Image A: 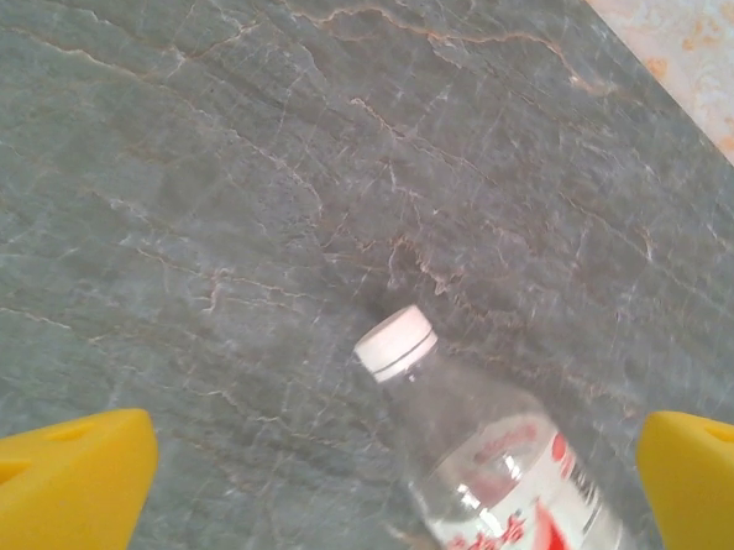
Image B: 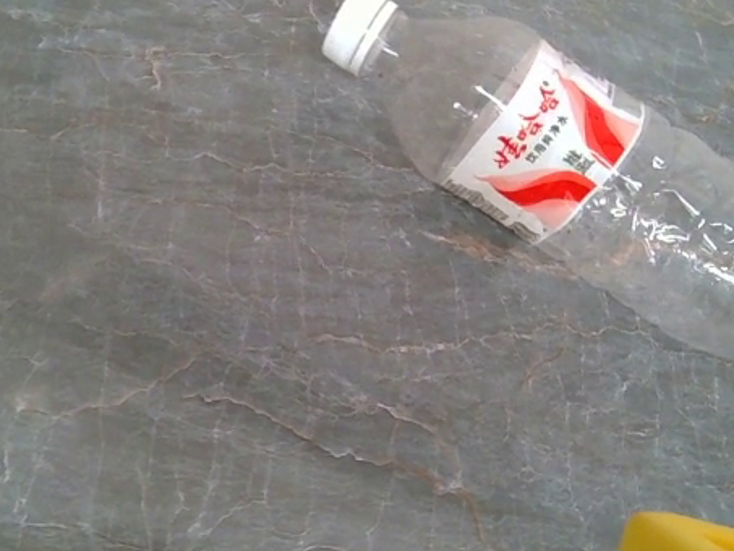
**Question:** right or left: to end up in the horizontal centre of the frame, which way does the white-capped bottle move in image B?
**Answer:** left

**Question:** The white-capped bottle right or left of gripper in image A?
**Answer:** right

